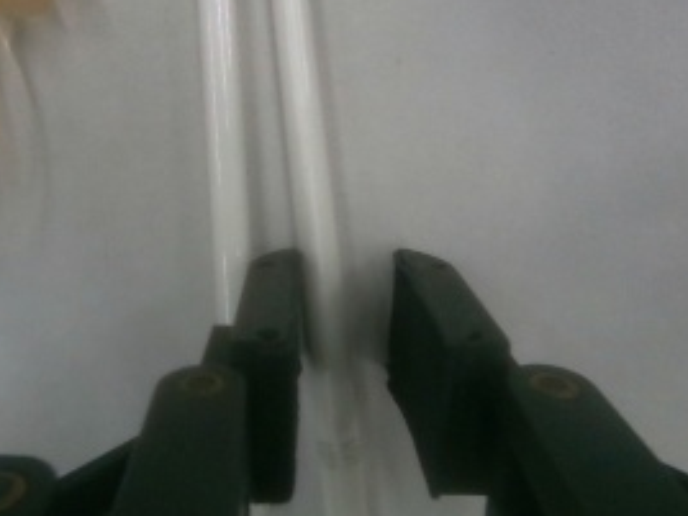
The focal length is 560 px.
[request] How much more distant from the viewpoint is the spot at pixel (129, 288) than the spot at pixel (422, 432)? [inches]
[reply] From the viewpoint, the spot at pixel (129, 288) is farther than the spot at pixel (422, 432) by approximately 1.1 inches.
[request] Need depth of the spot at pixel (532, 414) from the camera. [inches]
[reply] The camera is separated from the spot at pixel (532, 414) by 2.5 inches.
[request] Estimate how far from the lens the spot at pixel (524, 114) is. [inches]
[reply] Seen from the camera, the spot at pixel (524, 114) lies at a depth of 4.3 inches.
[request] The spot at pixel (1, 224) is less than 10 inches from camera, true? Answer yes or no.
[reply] yes
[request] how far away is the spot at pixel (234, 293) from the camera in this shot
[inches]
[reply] The depth of the spot at pixel (234, 293) is 4.0 inches.
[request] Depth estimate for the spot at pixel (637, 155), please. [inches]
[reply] The camera's distance to the spot at pixel (637, 155) comes out to 4.4 inches.
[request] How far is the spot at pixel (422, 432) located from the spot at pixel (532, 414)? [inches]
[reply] The vector from the spot at pixel (422, 432) to the spot at pixel (532, 414) has a length of 0.8 inches.
